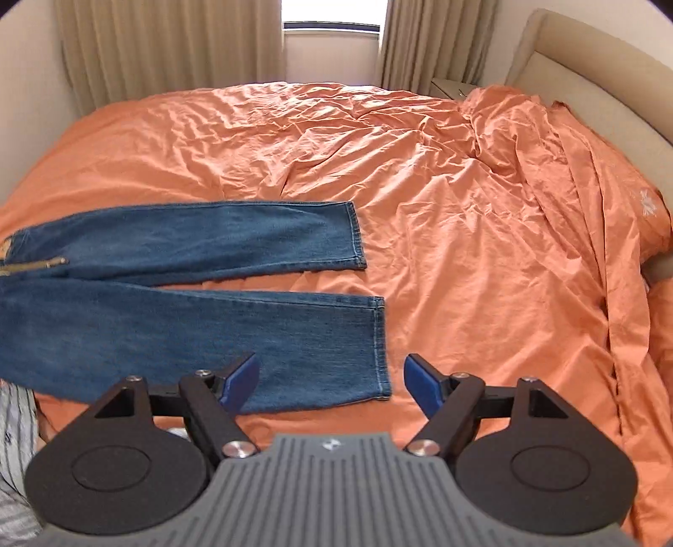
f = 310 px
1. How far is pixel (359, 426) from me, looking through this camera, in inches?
15.1
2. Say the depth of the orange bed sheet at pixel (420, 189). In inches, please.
27.1
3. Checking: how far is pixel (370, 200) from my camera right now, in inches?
25.8
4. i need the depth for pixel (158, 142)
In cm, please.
76.9
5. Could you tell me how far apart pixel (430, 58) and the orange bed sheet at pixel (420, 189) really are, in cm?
135.5
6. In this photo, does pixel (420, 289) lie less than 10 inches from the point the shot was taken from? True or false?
False.
